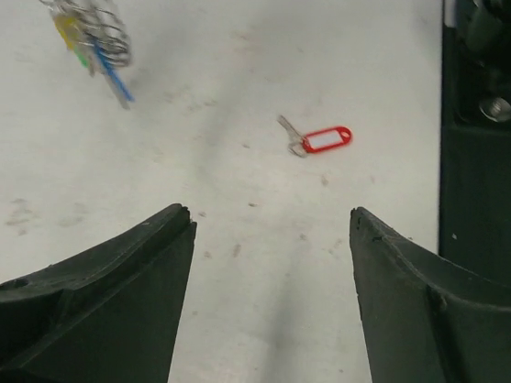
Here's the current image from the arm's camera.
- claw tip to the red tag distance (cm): 23.0
